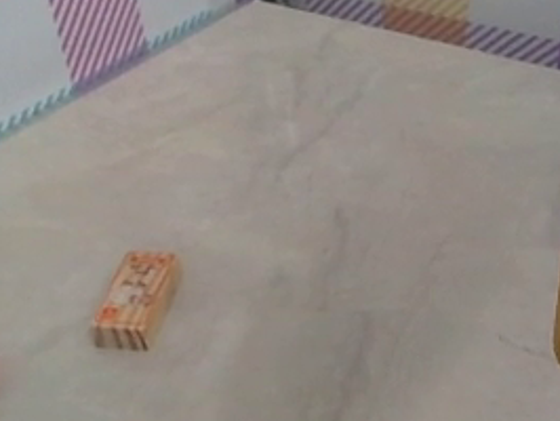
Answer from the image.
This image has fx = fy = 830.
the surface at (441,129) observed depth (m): 0.564
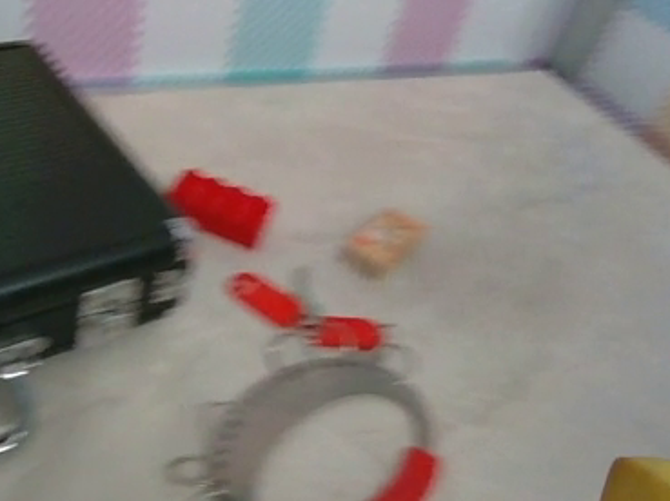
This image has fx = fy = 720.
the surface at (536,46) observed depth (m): 0.843
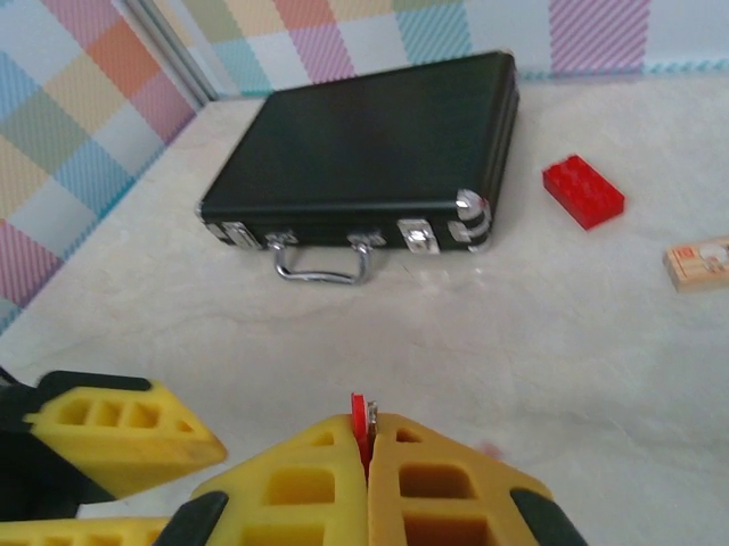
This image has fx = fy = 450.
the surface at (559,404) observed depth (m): 0.285
